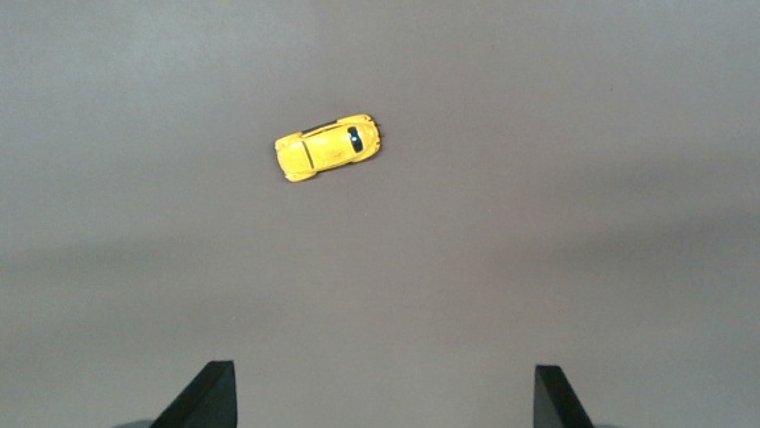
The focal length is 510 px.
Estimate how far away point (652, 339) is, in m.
0.577
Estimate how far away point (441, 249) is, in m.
0.557
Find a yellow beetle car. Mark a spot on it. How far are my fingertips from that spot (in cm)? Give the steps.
Where the fingertips would meet: at (389, 375), depth ≈ 16.4 cm
Yellow beetle car: at (347, 141), depth ≈ 50.0 cm
Forward = object depth - fingertip depth = 50.0 - 16.4 = 33.6 cm
Right of the fingertips ≈ -6.3 cm
Down from the fingertips ≈ -10.8 cm
Straight-line distance = √(forward² + right² + down²) = √(33.6² + (-6.3)² + (-10.8)²) = 35.9 cm
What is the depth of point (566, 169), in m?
0.536
